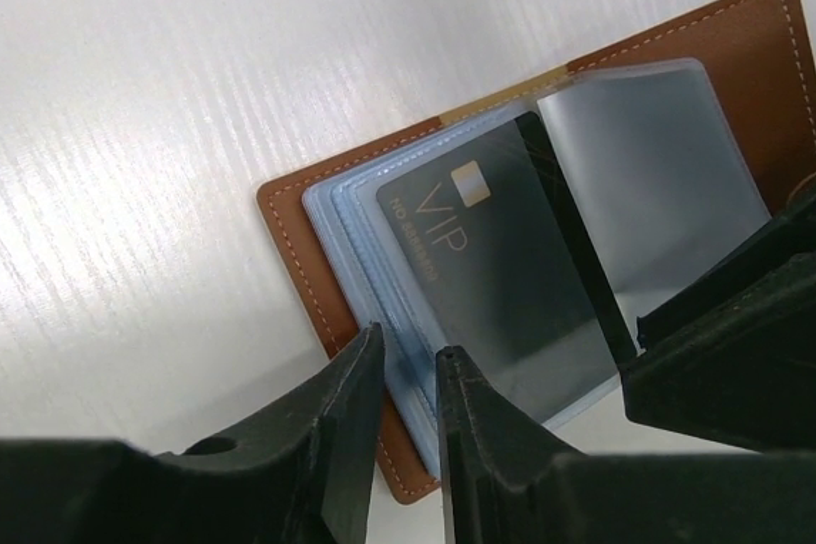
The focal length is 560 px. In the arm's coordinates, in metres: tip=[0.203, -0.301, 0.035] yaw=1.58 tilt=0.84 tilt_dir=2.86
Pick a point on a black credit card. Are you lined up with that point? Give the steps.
Black credit card: pixel (504, 268)
Spot straight below the gripper: (399, 354)
Gap right in the image ≈ 0.030 m
Gap up in the image ≈ 0.024 m
Image right, in the arm's axes = (cos(yaw), sin(yaw)) = (cos(1.58), sin(1.58)) = (-0.009, 1.000)
Image up, in the arm's axes = (-sin(yaw), cos(yaw)) = (-1.000, -0.009)
Move = gap right × image right + gap up × image up = 0.030 × (-0.009, 1.000) + 0.024 × (-1.000, -0.009) = (-0.024, 0.030) m
Goal = tip + move = (0.203, -0.301) + (-0.024, 0.030) = (0.179, -0.271) m
Length of the move = √((-0.024)² + 0.030²) = 0.038 m
Lined up (within 0.02 m)? 0.038 ≥ 0.02, so no
